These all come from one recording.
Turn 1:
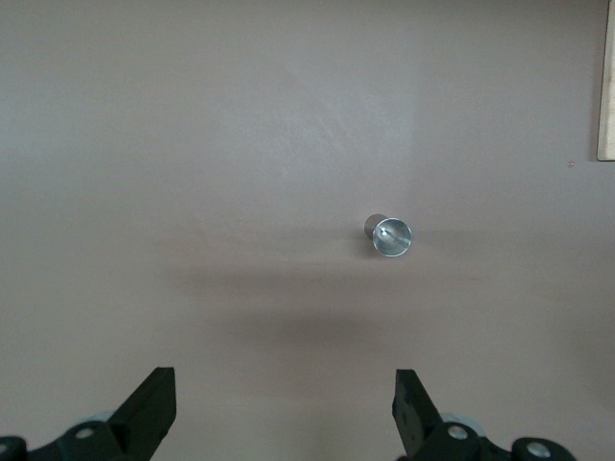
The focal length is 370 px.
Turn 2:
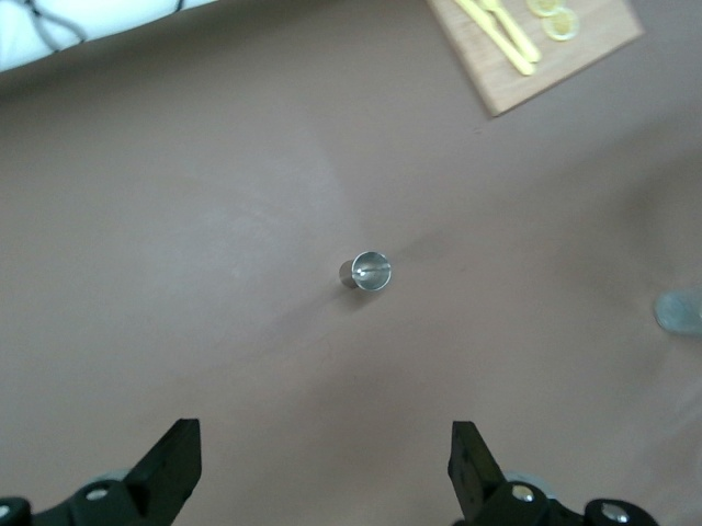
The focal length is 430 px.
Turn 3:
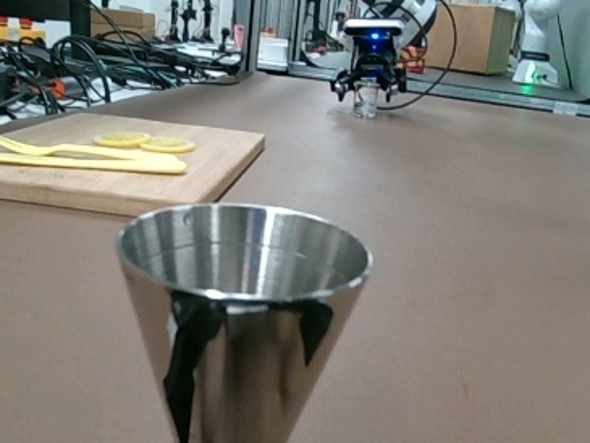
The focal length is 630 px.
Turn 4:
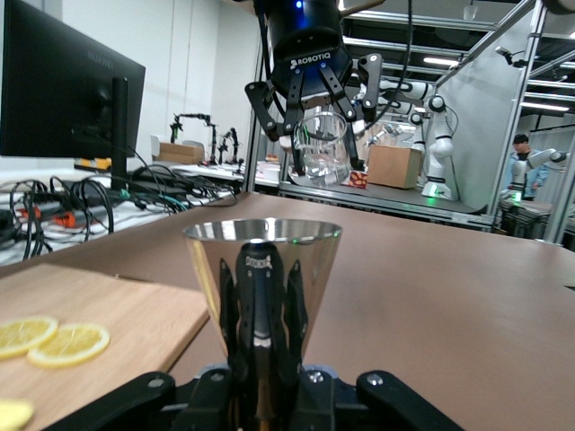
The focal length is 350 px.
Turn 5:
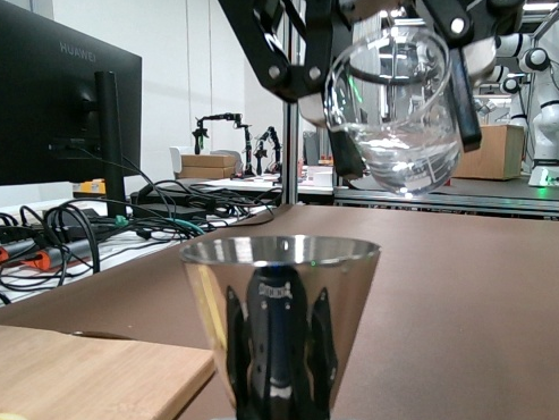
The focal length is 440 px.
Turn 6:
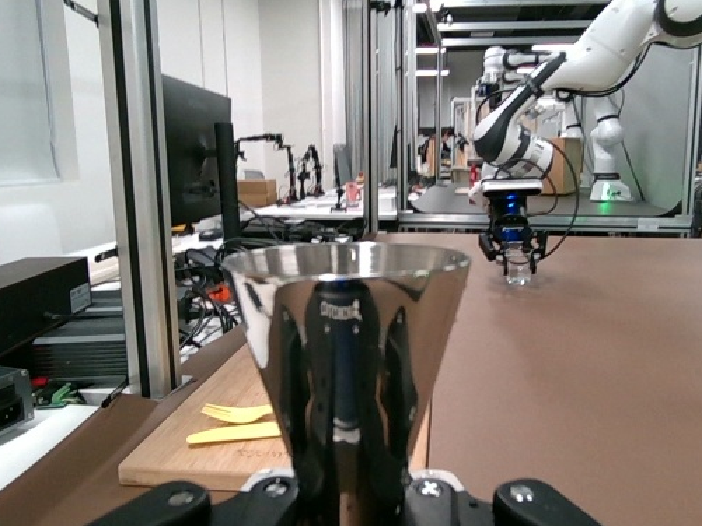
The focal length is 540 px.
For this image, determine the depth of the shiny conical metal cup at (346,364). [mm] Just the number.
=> 87
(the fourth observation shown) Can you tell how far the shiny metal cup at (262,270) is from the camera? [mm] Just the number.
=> 87
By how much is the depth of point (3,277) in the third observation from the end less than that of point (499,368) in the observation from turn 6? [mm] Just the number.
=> 219
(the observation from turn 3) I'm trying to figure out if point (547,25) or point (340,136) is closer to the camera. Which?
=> point (340,136)
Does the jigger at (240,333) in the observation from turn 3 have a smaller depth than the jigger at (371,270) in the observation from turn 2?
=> yep
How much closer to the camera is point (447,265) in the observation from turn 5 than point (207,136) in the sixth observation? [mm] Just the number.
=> 631
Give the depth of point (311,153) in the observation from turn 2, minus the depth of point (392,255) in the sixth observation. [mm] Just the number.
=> 506
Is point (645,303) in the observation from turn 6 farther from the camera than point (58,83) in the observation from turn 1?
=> yep
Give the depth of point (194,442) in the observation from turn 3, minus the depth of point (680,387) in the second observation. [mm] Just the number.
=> -609
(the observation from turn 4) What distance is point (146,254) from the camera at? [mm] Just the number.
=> 586
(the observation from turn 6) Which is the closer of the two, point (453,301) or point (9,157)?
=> point (453,301)
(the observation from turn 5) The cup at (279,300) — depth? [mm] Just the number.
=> 84
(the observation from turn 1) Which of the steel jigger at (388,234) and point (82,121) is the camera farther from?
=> point (82,121)
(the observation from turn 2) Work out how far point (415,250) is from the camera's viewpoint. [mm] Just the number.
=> 646
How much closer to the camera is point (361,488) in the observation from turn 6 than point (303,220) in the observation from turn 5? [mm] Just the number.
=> 1008
